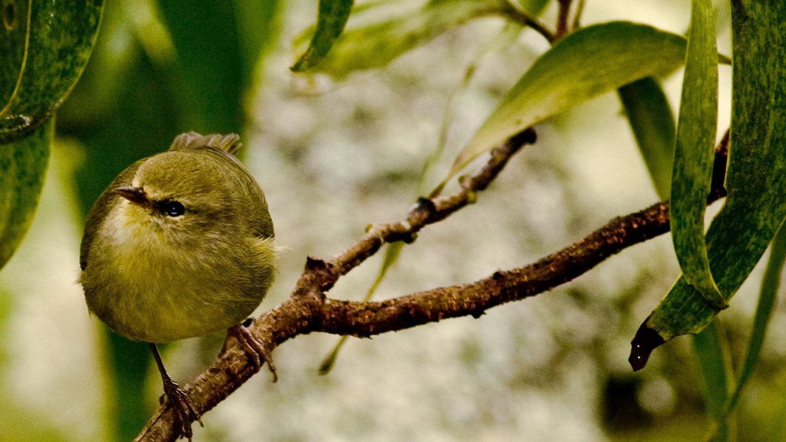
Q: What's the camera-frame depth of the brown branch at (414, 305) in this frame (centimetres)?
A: The brown branch at (414, 305) sits about 27.0 centimetres away.
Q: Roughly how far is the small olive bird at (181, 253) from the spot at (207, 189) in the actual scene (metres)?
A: Straight line: 0.018 metres.
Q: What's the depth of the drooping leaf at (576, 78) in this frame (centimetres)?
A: Close to 31.3 centimetres.
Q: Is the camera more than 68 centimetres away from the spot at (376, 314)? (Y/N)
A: N
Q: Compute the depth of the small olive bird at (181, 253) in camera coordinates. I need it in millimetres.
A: 307 millimetres from the camera.
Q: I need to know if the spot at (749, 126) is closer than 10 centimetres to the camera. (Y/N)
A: N
